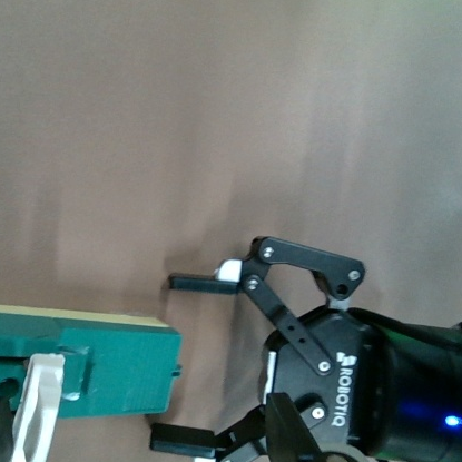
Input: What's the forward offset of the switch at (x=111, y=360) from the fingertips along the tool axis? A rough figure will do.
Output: 4 centimeters
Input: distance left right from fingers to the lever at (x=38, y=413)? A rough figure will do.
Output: left: 3 centimeters
